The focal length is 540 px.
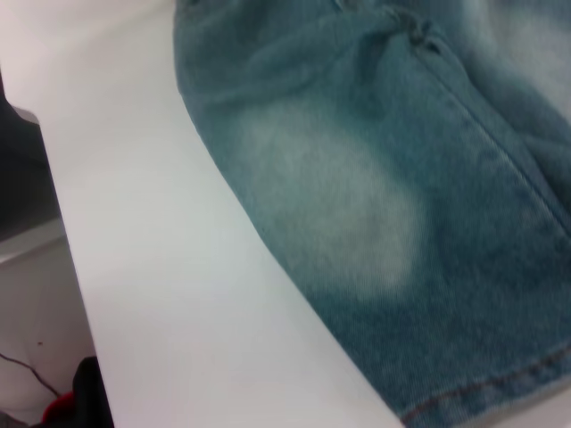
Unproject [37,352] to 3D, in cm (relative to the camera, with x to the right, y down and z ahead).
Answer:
(-39.9, 21.6, 85.8)

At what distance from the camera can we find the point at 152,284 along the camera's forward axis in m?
0.337

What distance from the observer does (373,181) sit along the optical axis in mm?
338

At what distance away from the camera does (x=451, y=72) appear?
0.348m

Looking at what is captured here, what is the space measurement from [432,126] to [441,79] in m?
0.034

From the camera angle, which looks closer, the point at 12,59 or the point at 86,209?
the point at 86,209

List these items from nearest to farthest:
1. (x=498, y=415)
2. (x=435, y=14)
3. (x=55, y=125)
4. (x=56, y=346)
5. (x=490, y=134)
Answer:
(x=498, y=415) < (x=490, y=134) < (x=435, y=14) < (x=55, y=125) < (x=56, y=346)

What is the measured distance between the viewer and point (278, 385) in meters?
0.277

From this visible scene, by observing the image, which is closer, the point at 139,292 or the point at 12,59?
the point at 139,292

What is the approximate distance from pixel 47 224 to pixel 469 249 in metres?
0.585

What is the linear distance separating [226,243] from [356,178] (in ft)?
0.304

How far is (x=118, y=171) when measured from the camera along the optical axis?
41.2 centimetres

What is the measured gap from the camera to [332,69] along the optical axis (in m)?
0.401

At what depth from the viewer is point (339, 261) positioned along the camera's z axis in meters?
0.309

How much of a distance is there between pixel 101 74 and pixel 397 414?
40.4 cm

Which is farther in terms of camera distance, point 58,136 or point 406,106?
point 58,136

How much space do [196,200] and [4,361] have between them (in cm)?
64.6

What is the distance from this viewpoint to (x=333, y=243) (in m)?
0.317

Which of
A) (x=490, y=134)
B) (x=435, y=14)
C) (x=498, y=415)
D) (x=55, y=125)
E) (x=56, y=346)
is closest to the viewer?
(x=498, y=415)

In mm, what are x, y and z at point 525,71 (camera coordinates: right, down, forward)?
(148, -91, 346)

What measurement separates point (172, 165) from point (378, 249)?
176 mm

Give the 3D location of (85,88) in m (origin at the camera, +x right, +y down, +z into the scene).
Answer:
(-0.187, -0.115, 0.495)

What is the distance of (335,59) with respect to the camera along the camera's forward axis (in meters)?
0.401
